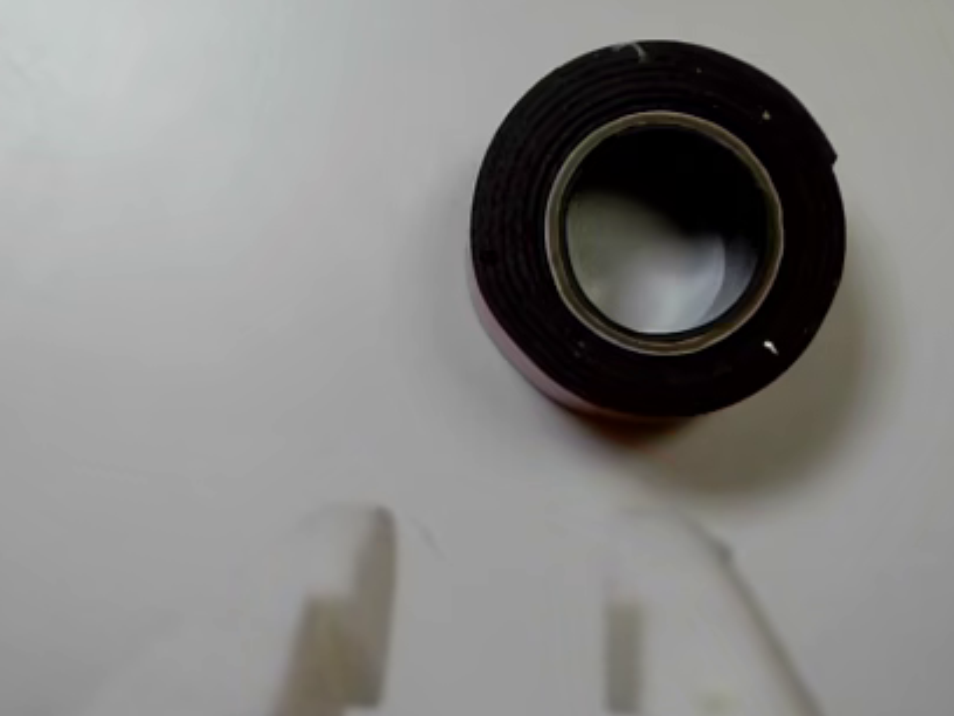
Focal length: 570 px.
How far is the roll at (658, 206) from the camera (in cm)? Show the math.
Real size ≈ 10.3 cm
Endpoints: (658, 40), (658, 422)
Size in the image = 422 - 40 = 382 px
Distance = focal length × real size / size in the image = 570 × 10.3 / 382 = 15.4 cm
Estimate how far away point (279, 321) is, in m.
0.173
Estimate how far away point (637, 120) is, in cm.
15.4
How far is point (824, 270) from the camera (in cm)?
15.4
